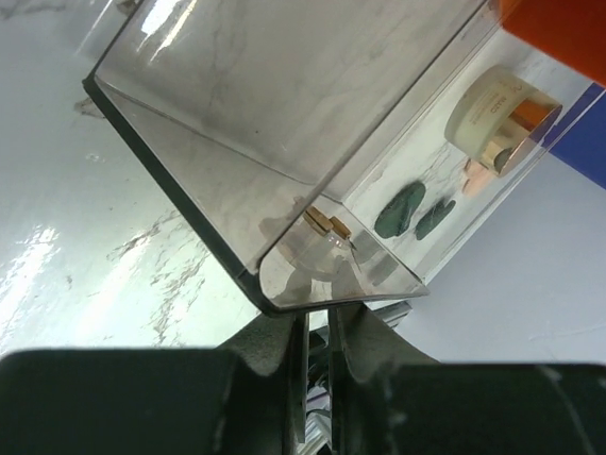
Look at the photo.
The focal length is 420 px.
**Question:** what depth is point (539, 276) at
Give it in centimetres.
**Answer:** Point (539, 276) sits about 69.8 centimetres away.

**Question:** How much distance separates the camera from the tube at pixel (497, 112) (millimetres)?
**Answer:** Roughly 243 millimetres from the viewpoint.

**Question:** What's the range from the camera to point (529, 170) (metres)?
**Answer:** Somewhere near 0.697 metres.

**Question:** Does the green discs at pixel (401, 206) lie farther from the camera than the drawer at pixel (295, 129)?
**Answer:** yes

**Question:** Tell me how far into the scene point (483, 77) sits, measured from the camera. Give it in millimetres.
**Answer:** It's about 250 millimetres away.

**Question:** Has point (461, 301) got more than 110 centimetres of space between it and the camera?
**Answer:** no

